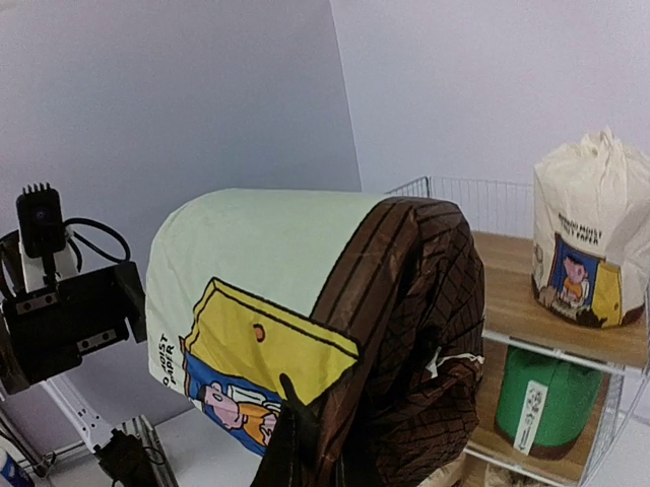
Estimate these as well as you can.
[INFO] distance camera to the point at [547, 321]: 22.8 centimeters
[INFO] the roll near [269, 284] distance from viewpoint: 8.7 centimeters
[INFO] the roll near [269, 284]–the point at [294, 187] distance: 76.1 centimeters
[INFO] farther from viewpoint the point at [563, 319] vs the point at [398, 215]: the point at [563, 319]
[INFO] measured depth of the point at [62, 193]: 53.6 centimeters
[INFO] distance from camera to the point at [322, 330]: 7.4 centimeters
